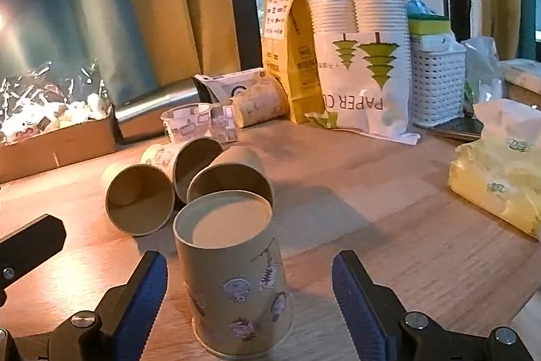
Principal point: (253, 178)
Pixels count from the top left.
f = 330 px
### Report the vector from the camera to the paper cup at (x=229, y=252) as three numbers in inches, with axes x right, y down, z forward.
(-0.4, 1.5, 5.8)

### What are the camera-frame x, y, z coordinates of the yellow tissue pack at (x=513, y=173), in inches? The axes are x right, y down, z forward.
(9.4, 0.1, 8.7)

